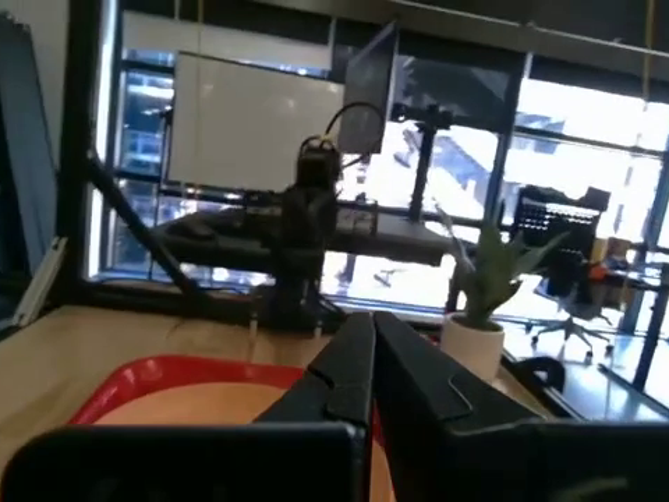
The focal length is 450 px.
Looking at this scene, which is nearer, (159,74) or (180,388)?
(180,388)

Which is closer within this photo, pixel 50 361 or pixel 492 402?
pixel 492 402

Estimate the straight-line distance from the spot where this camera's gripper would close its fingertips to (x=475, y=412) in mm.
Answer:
49

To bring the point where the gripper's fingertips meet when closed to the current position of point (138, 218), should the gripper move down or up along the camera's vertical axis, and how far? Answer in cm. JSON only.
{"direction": "up", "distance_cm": 7.2}

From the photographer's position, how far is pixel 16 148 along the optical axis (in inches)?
108.05

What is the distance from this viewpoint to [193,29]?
3391mm

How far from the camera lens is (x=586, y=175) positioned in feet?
12.479

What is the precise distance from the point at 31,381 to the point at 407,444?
1.824ft

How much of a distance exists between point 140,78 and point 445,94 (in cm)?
237.8

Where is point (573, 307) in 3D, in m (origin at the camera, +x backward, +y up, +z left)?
(-3.520, -0.442, -1.872)

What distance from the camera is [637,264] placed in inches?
115.77

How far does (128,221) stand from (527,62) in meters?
3.751

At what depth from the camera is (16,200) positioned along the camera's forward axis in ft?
9.066

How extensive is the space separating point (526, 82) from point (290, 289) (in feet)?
11.905

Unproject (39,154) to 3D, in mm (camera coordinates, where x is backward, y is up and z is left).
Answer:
(-2964, 641, 1953)

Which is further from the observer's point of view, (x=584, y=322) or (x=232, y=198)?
(x=584, y=322)

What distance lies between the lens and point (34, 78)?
9.458 ft

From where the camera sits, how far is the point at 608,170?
3.811 meters

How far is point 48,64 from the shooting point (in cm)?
298.2

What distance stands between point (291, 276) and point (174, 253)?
436 millimetres

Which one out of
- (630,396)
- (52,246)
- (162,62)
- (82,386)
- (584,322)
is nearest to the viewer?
(82,386)

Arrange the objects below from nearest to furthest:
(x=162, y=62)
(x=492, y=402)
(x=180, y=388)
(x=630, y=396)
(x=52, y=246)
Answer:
(x=492, y=402) < (x=180, y=388) < (x=52, y=246) < (x=630, y=396) < (x=162, y=62)

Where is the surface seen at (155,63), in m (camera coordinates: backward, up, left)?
(-3.410, 1.424, 1.360)

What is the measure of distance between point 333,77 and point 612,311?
9.675ft

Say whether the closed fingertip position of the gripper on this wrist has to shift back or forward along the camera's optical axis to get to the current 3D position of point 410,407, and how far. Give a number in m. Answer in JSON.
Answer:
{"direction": "back", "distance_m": 0.037}

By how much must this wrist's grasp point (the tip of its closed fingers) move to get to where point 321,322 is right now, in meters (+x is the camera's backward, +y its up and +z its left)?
(-0.665, -0.104, 0.033)

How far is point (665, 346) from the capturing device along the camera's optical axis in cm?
395.0
